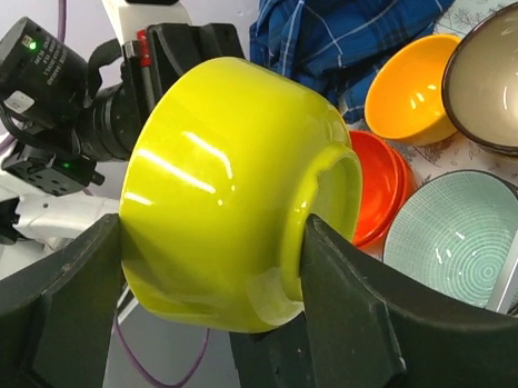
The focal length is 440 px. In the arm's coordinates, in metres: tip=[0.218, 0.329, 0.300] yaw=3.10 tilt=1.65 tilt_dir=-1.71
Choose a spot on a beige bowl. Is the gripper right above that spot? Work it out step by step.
Beige bowl: at (507, 89)
Going straight down, the gripper lands at: (213, 223)
Gap right in the image ~ 0.080 m
Gap up in the image ~ 0.191 m
Image right, in the arm's axes = (cos(yaw), sin(yaw)) = (cos(3.10), sin(3.10)) = (-0.999, 0.042)
Image up, in the arm's axes = (-sin(yaw), cos(yaw)) = (-0.042, -0.999)
Move = gap right * image right + gap up * image up = 0.080 * (-0.999, 0.042) + 0.191 * (-0.042, -0.999) = (-0.088, -0.187) m
Goal = tip + move = (0.218, 0.329) + (-0.088, -0.187) = (0.130, 0.142) m
Length of the move = sqrt((-0.088)**2 + (-0.187)**2) = 0.207 m
Lined up (within 0.02 m)? 0.207 >= 0.02, so no
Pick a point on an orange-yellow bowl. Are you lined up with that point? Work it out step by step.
Orange-yellow bowl: at (406, 112)
Going straight down, the gripper lands at: (213, 223)
Gap right in the image ~ -0.001 m
Gap up in the image ~ 0.268 m
Image right, in the arm's axes = (cos(yaw), sin(yaw)) = (cos(3.10), sin(3.10)) = (-0.999, 0.042)
Image up, in the arm's axes = (-sin(yaw), cos(yaw)) = (-0.042, -0.999)
Move = gap right * image right + gap up * image up = -0.001 * (-0.999, 0.042) + 0.268 * (-0.042, -0.999) = (-0.010, -0.268) m
Goal = tip + move = (0.218, 0.329) + (-0.010, -0.268) = (0.208, 0.061) m
Length of the move = sqrt((-0.010)**2 + (-0.268)**2) = 0.268 m
Lined up (within 0.02 m)? 0.268 >= 0.02, so no
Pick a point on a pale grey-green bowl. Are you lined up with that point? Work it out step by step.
Pale grey-green bowl: at (450, 237)
Going straight down, the gripper lands at: (213, 223)
Gap right in the image ~ -0.015 m, ignoring height (the point only appears right of the landing spot because of the viewpoint)
Gap up in the image ~ 0.115 m, ignoring height (the point only appears below the landing spot because of the viewpoint)
Image right, in the arm's axes = (cos(yaw), sin(yaw)) = (cos(3.10), sin(3.10)) = (-0.999, 0.042)
Image up, in the arm's axes = (-sin(yaw), cos(yaw)) = (-0.042, -0.999)
Move = gap right * image right + gap up * image up = -0.015 * (-0.999, 0.042) + 0.115 * (-0.042, -0.999) = (0.010, -0.116) m
Goal = tip + move = (0.218, 0.329) + (0.010, -0.116) = (0.228, 0.213) m
Length of the move = sqrt(0.010**2 + (-0.116)**2) = 0.116 m
Lined up (within 0.02 m)? 0.116 >= 0.02, so no
